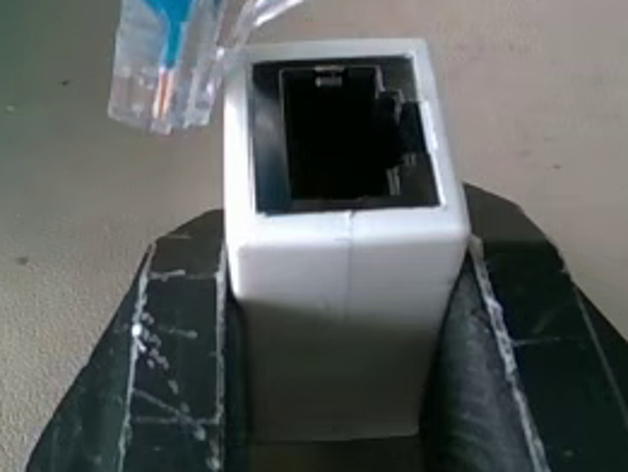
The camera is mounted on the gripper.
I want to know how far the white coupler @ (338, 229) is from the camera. 7 centimetres
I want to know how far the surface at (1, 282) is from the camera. 10 centimetres
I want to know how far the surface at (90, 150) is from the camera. 11 centimetres
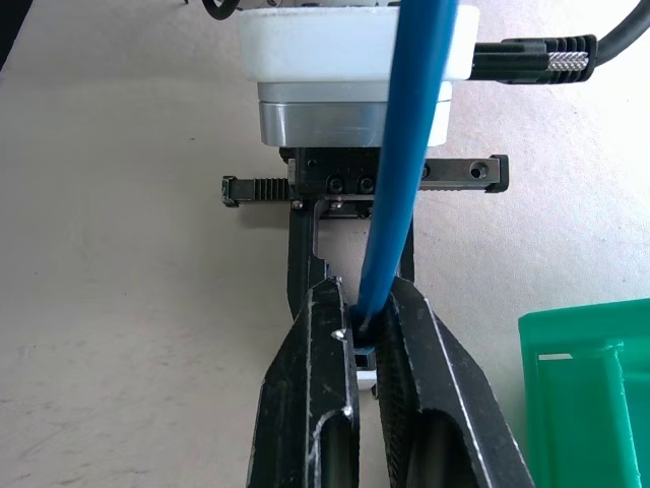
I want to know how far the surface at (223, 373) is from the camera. 16 centimetres
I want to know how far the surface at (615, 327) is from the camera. 12 centimetres
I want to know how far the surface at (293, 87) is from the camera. 9 centimetres
